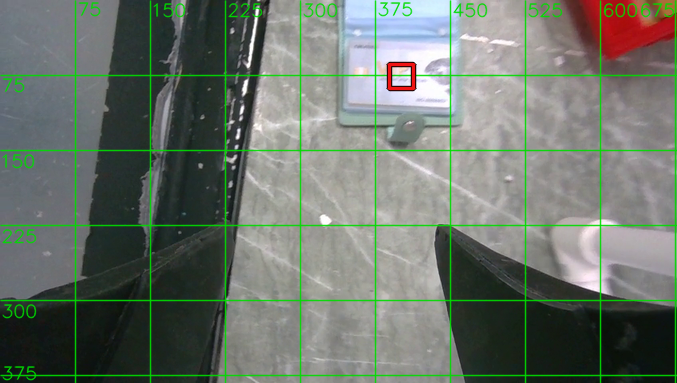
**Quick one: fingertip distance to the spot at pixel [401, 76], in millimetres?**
185 mm

